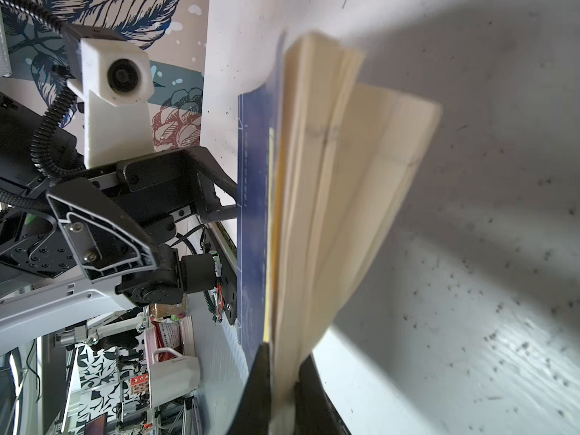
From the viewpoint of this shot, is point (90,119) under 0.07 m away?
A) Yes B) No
B) No
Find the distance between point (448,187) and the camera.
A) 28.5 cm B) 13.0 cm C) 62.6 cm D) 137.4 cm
B) 13.0 cm
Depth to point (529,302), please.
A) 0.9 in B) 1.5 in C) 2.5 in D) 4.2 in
D) 4.2 in
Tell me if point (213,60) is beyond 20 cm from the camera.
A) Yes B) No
A) Yes
